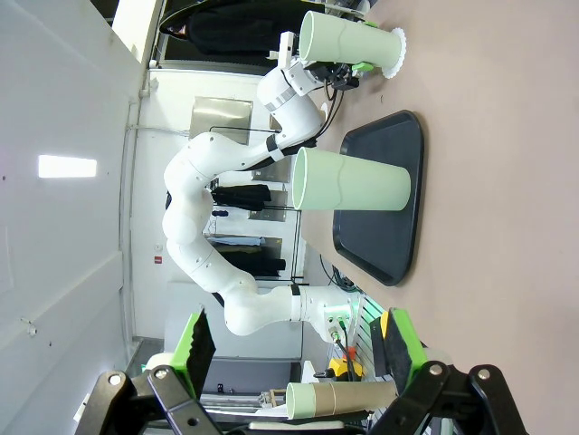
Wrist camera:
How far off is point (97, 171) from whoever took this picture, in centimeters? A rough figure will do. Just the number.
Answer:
300
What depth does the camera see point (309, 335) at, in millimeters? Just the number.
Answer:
4234
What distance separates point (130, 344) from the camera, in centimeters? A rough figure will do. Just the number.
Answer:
401
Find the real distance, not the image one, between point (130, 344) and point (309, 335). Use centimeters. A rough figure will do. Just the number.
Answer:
252
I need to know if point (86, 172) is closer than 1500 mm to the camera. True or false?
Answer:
False.
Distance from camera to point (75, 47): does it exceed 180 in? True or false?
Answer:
False.
